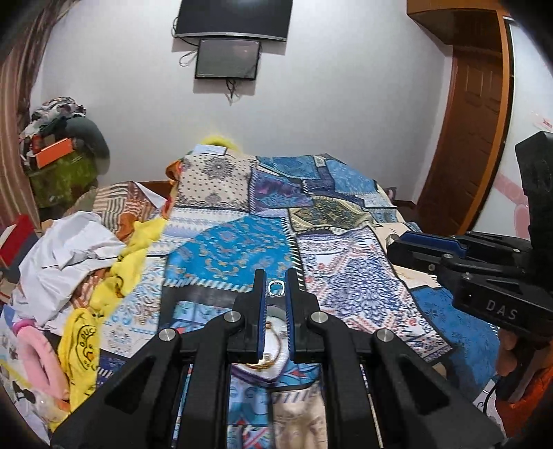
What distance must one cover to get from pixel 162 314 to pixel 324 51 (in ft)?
5.55

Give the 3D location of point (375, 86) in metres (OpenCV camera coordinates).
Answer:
(0.796, -1.102, 1.330)

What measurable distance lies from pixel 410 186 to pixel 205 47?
2296mm

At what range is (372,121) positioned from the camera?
4.941ft

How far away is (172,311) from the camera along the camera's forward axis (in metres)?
0.25

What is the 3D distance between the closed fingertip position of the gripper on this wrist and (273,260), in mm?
232

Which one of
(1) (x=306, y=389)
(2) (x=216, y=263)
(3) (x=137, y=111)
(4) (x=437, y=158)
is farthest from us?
(4) (x=437, y=158)

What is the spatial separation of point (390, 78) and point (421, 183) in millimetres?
1207

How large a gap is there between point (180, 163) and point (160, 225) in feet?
0.81

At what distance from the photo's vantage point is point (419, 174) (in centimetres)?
193.0

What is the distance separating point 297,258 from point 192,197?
38.3cm

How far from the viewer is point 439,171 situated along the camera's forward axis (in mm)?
1648

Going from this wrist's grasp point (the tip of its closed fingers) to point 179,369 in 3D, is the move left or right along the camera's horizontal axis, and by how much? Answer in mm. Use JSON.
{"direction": "left", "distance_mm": 35}

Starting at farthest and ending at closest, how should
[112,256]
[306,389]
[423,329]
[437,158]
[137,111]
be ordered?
1. [437,158]
2. [137,111]
3. [112,256]
4. [423,329]
5. [306,389]

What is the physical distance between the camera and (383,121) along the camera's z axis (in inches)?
59.71

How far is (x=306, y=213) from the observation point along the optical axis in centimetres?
54.9

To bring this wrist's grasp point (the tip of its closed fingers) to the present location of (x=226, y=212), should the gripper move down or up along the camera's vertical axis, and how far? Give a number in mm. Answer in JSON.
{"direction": "up", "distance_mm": 64}

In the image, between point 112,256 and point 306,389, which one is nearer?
point 306,389

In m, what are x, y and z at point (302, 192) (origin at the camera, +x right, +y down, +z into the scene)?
(0.087, -0.106, 0.739)

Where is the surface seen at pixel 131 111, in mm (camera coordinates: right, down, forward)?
(-1022, -782, 1073)

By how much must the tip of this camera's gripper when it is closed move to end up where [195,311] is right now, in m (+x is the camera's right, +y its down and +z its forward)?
(-0.110, 0.085, 0.123)

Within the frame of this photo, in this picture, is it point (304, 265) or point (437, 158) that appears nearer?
point (304, 265)

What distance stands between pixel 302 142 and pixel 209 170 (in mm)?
1081

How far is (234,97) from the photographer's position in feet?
4.04

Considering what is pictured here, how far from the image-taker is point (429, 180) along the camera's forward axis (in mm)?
1808

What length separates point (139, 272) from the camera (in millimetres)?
353

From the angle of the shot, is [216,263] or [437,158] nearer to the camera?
[216,263]
